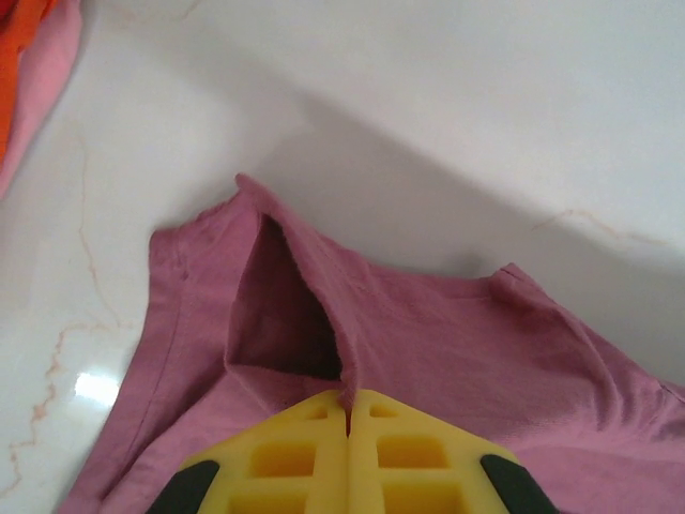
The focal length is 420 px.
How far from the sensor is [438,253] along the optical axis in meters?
0.23

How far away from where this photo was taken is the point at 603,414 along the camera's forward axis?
179 mm

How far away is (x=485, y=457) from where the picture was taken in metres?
0.06

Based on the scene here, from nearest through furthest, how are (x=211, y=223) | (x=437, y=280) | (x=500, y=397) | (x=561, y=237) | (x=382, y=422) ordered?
(x=382, y=422) → (x=500, y=397) → (x=211, y=223) → (x=437, y=280) → (x=561, y=237)

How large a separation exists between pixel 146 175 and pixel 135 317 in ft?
0.22

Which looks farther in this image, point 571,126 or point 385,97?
point 571,126

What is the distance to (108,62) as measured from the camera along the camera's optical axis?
0.18 meters

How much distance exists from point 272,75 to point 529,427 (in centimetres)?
19.0

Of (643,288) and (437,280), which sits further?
(643,288)

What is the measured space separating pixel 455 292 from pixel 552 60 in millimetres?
137

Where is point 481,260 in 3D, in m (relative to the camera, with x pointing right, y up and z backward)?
(0.076, -0.002, -0.232)

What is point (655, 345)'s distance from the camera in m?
0.27

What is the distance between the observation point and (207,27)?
0.19 metres

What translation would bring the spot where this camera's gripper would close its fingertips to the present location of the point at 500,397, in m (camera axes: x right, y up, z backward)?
(0.064, -0.024, -0.081)

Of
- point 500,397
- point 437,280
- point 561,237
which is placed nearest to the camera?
point 500,397

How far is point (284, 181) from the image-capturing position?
0.21 m

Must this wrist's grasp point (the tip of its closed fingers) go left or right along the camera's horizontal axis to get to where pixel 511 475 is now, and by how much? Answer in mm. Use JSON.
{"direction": "right", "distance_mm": 22}

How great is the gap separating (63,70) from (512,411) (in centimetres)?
23.4

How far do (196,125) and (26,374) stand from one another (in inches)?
5.51

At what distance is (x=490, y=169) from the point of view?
0.23 meters

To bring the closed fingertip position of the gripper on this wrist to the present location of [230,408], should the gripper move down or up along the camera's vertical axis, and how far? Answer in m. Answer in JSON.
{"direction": "down", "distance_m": 0.038}

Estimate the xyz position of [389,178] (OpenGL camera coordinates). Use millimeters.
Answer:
(24, 40, -216)

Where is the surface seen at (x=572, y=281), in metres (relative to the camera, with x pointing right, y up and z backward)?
(0.135, -0.015, -0.246)

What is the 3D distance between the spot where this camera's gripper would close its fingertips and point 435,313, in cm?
12.3

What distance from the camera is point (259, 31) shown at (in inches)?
7.65

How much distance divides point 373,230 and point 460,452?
15.9 centimetres
